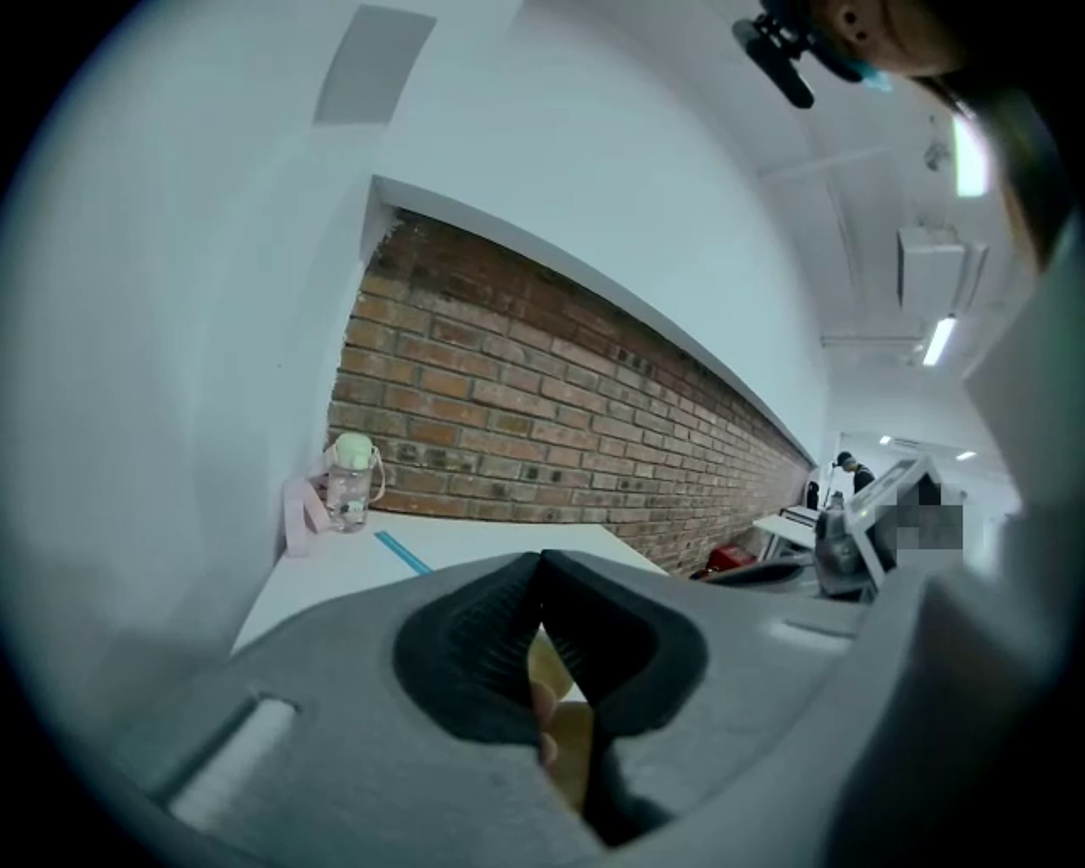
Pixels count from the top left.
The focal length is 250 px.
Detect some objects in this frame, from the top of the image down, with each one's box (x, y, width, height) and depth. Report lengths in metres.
1. clear water bottle: [326, 432, 59, 100]; 0.398 m
2. red box: [707, 546, 49, 25]; 1.324 m

